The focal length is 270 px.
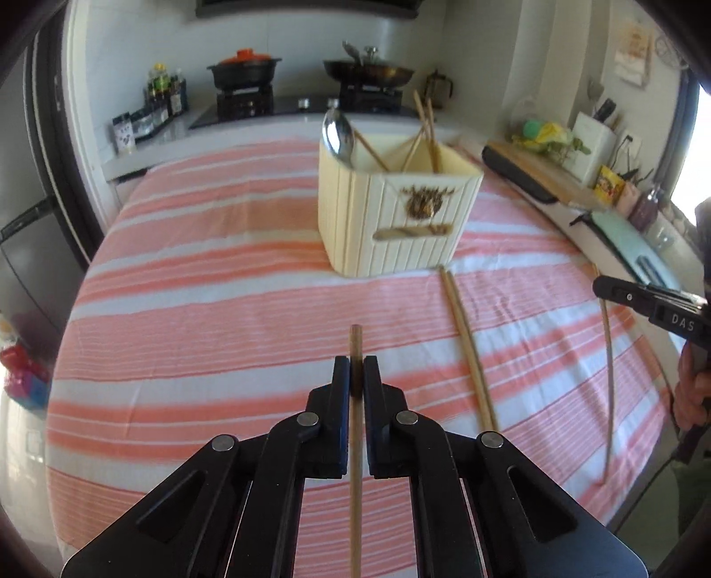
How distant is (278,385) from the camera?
0.216m

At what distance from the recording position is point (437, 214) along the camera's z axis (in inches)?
10.48

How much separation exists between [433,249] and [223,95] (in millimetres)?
833

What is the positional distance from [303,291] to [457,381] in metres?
0.179

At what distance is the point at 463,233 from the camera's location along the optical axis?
386 millimetres

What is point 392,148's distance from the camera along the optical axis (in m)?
0.316

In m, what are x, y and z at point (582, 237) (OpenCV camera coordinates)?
(0.460, -0.113, 0.398)

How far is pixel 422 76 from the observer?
967mm

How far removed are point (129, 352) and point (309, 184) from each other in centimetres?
37.6

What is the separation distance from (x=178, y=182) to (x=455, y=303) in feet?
1.771

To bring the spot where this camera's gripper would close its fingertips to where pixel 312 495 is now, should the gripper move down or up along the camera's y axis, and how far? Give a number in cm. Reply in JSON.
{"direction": "down", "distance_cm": 11.1}

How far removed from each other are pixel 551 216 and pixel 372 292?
477mm

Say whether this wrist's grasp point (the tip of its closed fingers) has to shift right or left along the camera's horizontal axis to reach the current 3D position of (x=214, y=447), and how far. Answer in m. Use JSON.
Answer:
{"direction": "left", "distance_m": 0.036}

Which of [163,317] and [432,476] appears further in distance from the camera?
[163,317]

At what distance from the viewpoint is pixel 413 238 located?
0.286m

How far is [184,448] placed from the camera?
16.5cm

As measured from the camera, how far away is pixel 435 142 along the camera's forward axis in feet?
1.027

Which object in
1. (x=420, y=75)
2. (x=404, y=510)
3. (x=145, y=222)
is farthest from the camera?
(x=420, y=75)

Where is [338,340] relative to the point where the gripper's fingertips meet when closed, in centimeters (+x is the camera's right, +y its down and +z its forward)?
(-1.3, 0.8, 12.2)

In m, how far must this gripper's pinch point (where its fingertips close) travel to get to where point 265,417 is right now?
0.115

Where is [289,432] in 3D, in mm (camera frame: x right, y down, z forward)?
(-17, 37, 66)

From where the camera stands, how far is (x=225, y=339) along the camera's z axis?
23.8 cm

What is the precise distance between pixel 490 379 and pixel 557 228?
454 millimetres

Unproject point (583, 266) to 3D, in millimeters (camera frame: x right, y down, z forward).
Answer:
(443, -54, 388)

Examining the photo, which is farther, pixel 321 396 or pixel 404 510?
pixel 404 510

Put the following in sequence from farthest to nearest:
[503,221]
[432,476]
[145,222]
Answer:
1. [503,221]
2. [145,222]
3. [432,476]

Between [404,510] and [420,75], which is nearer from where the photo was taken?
[404,510]
